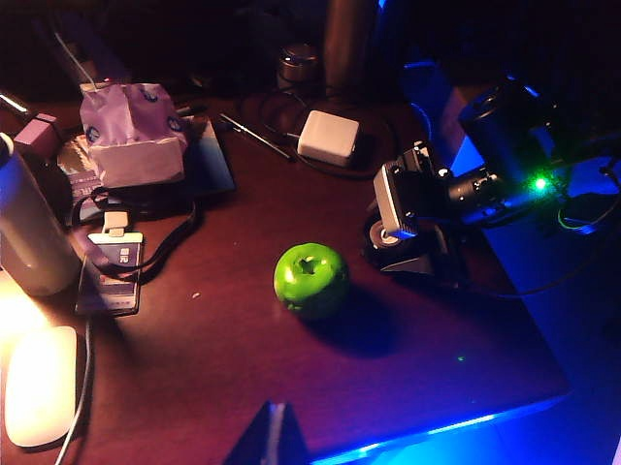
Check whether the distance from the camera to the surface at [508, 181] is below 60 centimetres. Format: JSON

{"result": true}

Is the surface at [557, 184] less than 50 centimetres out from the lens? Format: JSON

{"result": true}

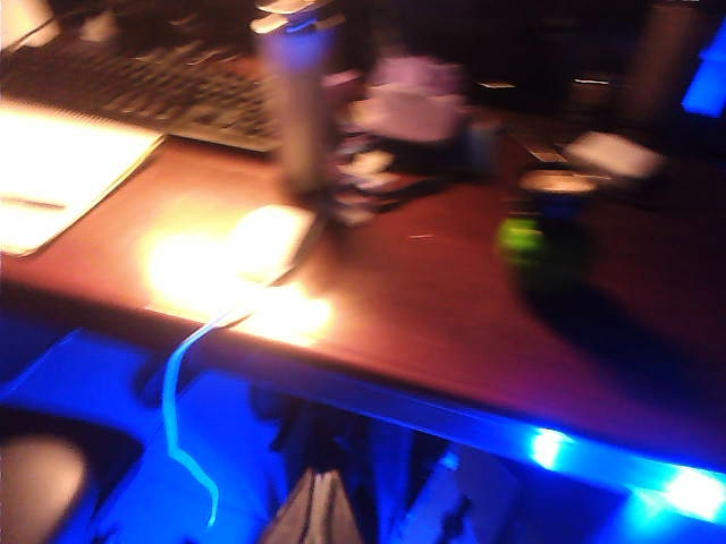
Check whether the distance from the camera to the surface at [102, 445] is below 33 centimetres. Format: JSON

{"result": false}

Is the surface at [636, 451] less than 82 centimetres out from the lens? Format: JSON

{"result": true}

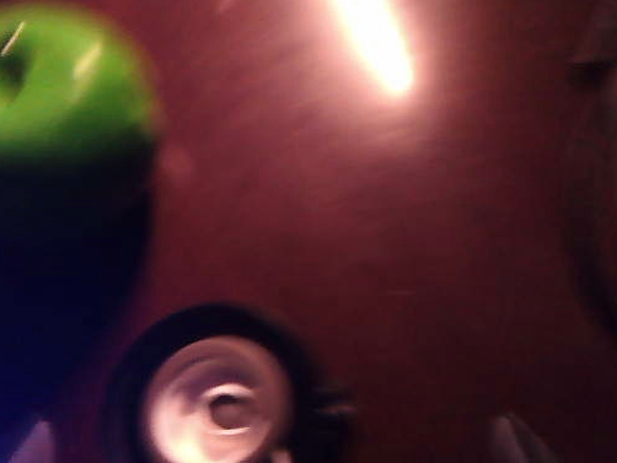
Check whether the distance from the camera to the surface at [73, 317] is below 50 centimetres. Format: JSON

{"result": true}

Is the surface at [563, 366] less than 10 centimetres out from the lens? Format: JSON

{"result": false}

